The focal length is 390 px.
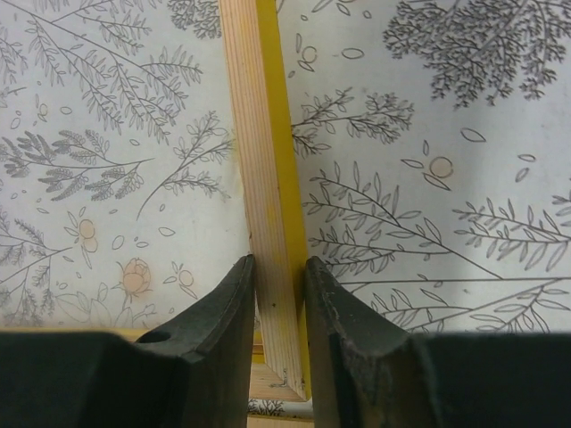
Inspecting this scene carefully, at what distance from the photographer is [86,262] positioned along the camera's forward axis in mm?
199

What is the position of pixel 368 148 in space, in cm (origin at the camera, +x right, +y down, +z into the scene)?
(3.0, -2.4, 14.2)

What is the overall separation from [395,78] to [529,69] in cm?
4.1

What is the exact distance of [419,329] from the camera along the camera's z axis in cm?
14.0

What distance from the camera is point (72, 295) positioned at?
20.4cm

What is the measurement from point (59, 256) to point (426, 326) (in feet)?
0.611

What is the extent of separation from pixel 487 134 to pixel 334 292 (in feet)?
0.246

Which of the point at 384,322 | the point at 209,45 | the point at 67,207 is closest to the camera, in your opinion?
the point at 384,322

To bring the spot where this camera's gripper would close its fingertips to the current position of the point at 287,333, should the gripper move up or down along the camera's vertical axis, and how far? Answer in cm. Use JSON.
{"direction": "down", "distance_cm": 2.3}

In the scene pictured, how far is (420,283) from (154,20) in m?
0.157

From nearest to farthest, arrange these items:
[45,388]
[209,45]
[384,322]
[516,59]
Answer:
[45,388] → [384,322] → [516,59] → [209,45]

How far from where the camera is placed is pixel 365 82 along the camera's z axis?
14.0cm

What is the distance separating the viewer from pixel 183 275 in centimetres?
17.6

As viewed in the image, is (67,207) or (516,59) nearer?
(516,59)

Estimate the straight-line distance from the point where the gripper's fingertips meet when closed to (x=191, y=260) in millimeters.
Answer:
47

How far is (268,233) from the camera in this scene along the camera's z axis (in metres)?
0.139

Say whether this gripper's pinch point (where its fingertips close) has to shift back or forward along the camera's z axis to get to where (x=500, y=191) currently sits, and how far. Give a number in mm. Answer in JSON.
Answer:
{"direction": "back", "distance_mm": 22}

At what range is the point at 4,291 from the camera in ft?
0.739

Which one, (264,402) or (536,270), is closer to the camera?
(536,270)

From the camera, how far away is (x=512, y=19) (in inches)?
4.80

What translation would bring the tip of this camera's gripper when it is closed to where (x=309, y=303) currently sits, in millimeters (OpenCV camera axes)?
(9, 7, -32)

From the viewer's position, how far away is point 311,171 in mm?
150

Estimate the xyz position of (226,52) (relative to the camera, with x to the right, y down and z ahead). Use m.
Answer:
(-0.023, -0.062, 0.148)

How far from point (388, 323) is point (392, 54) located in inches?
3.80

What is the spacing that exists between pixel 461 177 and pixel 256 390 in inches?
4.33

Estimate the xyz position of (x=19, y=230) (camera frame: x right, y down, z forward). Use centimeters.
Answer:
(-15.1, 0.9, 21.6)

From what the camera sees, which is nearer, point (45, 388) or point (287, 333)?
point (45, 388)
